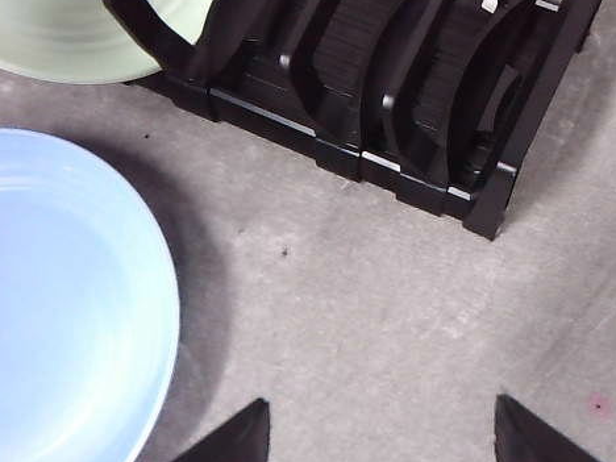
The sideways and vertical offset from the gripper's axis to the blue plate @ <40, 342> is 6.3in left and 2.4in down.
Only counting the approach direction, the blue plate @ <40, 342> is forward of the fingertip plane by 5.8in.
